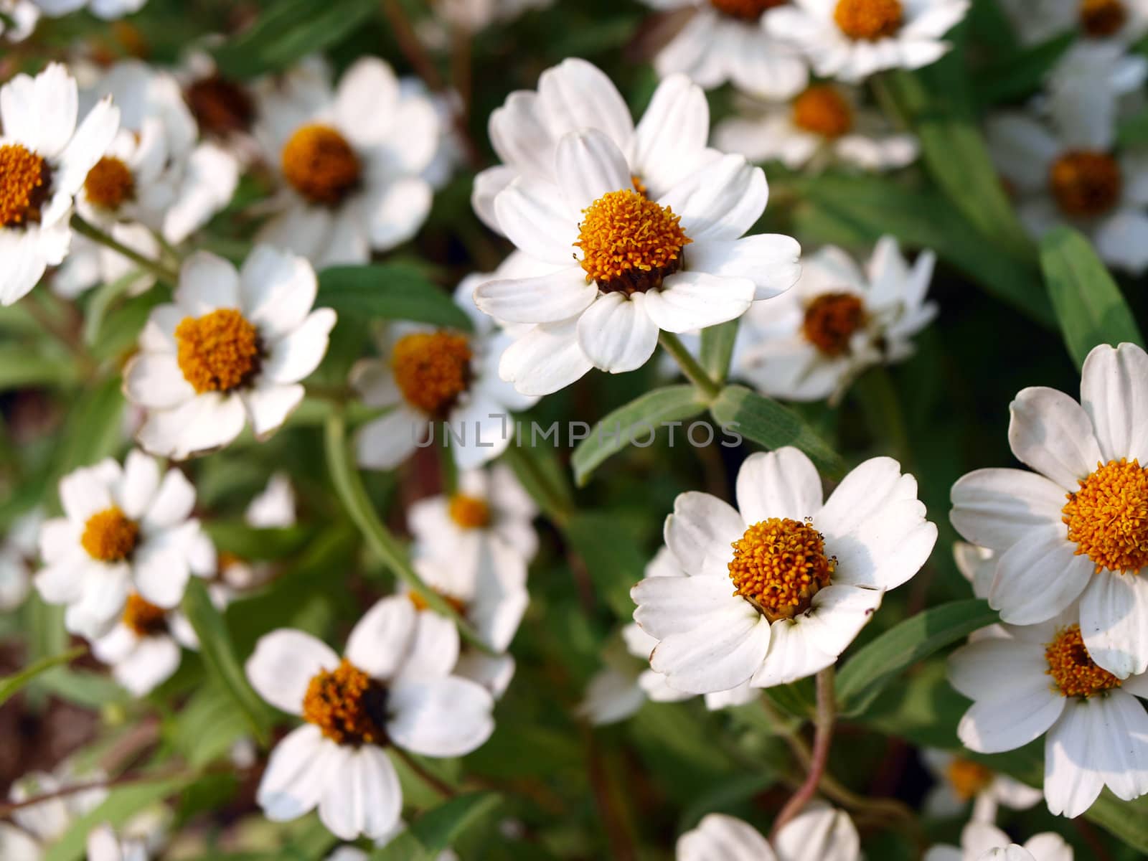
How far is the green stem near (x=379, y=531) from me, looking through this camera (cm)?
=> I'd say 21.5 cm.
So how far away from us is the orange pollen floret near (x=629, y=242) in this picture (cm)?
=> The orange pollen floret near (x=629, y=242) sits about 17.9 cm away.
Find the depth of the green leaf near (x=906, y=650). [cm]
=> Approximately 18.3 cm.
Which lies at a shorter distance from the camera: the white daisy flower near (x=628, y=262) or point (x=334, y=212)?
=> The white daisy flower near (x=628, y=262), I think.
